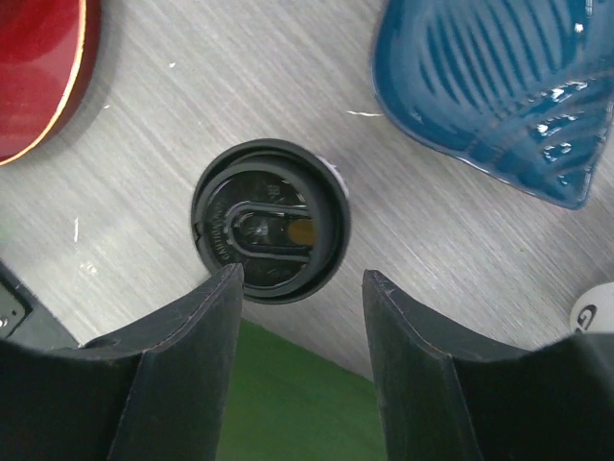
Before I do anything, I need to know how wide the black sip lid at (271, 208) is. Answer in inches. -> 3.2 inches
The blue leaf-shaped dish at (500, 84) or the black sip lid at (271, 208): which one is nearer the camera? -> the black sip lid
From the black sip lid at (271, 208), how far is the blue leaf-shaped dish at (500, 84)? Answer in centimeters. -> 17.3 centimeters
